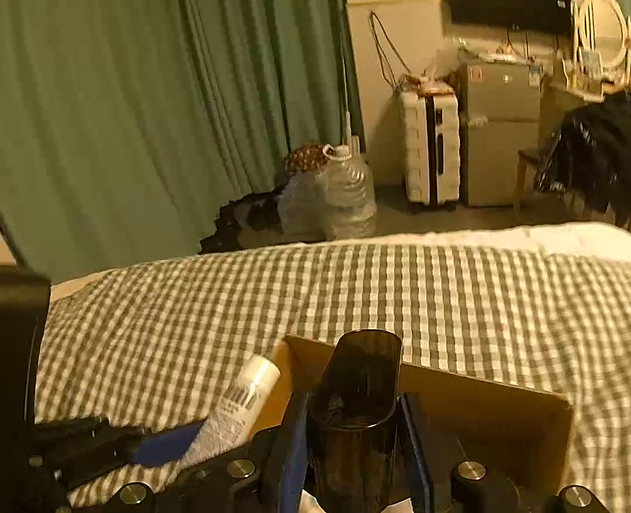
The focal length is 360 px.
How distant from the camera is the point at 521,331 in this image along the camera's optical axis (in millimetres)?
350

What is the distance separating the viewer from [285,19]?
182.3 centimetres

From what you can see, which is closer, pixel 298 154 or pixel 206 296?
pixel 206 296

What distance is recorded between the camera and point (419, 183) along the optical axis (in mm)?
1796

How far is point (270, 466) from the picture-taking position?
0.237ft

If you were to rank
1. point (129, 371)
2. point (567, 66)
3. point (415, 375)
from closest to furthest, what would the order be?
point (415, 375) < point (129, 371) < point (567, 66)

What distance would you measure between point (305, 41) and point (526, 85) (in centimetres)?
126.5

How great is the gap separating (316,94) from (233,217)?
0.911m

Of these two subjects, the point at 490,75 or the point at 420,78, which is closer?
the point at 490,75

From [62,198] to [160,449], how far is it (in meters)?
1.197

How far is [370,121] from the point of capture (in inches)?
81.26

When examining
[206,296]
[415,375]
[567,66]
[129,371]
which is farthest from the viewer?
[567,66]

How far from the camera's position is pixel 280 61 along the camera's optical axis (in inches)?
77.74

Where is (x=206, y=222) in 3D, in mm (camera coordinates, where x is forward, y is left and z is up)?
(1988, 616, 201)

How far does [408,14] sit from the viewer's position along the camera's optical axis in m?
1.649

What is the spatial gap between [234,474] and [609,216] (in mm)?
1392

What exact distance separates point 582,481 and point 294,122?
90.90 inches

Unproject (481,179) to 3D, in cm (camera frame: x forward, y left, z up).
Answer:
(174.6, -85.7, 42.8)

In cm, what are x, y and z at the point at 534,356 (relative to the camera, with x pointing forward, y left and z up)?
(32.1, -23.1, -10.1)

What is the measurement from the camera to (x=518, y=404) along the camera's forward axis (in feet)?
0.638

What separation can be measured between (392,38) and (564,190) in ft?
4.287

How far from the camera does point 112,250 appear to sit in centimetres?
125.1
